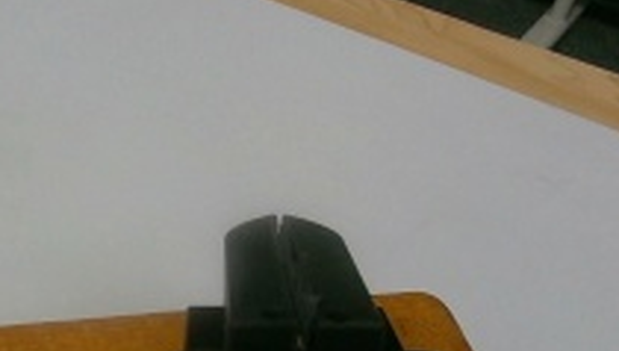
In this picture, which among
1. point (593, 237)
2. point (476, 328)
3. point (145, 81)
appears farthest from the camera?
point (145, 81)

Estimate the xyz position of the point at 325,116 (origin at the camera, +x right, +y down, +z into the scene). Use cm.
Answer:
(0.7, -3.1, 35.8)

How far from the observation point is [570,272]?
29.5 cm

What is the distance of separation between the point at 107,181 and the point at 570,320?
0.699 feet

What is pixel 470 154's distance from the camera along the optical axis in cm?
34.7

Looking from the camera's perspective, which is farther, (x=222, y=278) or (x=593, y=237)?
(x=593, y=237)

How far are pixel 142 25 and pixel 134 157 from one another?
0.418 ft

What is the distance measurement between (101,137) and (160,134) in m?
0.031

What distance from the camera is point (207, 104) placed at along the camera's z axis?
0.356 meters

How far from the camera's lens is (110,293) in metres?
0.255

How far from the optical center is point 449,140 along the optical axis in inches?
13.96

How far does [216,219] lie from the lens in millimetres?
292

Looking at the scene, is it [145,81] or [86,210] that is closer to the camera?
[86,210]

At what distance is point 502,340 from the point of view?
263mm

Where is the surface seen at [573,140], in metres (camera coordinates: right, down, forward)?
(0.137, -0.017, 0.366)

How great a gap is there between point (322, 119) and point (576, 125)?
0.453 ft

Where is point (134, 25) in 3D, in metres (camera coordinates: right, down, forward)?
(-0.113, -0.096, 0.408)

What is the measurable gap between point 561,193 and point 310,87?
0.465 ft

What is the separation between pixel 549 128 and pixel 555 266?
10.1 centimetres

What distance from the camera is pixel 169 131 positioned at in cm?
33.5

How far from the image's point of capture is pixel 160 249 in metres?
0.276

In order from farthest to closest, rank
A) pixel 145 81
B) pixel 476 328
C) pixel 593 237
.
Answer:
pixel 145 81
pixel 593 237
pixel 476 328

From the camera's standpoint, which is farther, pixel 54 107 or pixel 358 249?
pixel 54 107
